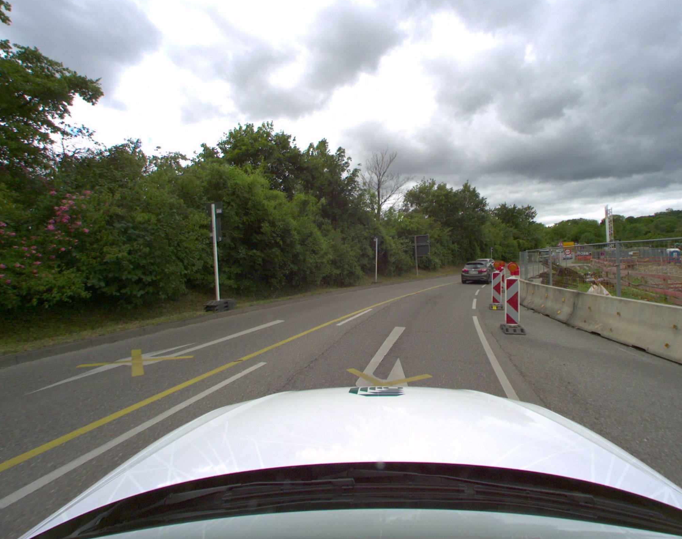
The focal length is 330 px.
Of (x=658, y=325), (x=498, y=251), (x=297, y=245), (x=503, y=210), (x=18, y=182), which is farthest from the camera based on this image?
(x=503, y=210)

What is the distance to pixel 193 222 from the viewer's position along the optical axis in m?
8.95

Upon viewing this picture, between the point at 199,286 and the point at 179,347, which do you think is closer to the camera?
the point at 179,347

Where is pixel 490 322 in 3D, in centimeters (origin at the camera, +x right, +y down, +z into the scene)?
(386, 135, 821)

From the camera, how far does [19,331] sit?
23.7 ft

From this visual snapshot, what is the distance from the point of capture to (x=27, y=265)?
7147 mm

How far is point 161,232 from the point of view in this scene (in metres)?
8.32

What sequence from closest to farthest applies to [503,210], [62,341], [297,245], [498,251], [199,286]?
[62,341], [199,286], [297,245], [498,251], [503,210]

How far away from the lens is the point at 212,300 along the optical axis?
11.6 meters

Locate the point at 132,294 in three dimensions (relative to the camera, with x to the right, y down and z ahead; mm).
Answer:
(-5147, 612, 8815)

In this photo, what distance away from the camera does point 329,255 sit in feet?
58.7

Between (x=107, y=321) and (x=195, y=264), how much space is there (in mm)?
2477

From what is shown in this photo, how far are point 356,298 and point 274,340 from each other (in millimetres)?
7085

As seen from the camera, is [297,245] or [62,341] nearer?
[62,341]

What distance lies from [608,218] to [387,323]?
57171 millimetres

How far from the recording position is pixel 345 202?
74.2 feet

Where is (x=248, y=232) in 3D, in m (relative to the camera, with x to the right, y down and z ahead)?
(-3.45, -1.41, 12.96)

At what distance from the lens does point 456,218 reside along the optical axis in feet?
130

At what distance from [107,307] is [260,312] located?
3.73 metres

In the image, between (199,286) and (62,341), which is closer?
(62,341)

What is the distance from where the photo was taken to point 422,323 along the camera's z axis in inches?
320

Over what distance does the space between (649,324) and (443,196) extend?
3632cm

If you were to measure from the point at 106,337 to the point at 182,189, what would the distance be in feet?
18.3
